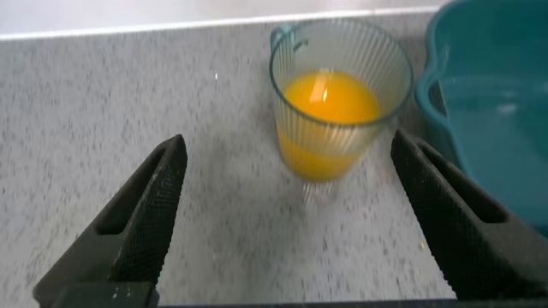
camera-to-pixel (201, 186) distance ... 248 millimeters
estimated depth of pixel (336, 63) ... 203 millimeters
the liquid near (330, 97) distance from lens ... 207 millimeters
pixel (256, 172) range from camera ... 251 millimeters
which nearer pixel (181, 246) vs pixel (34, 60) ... pixel (181, 246)
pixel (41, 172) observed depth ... 258 millimeters
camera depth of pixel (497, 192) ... 236 millimeters
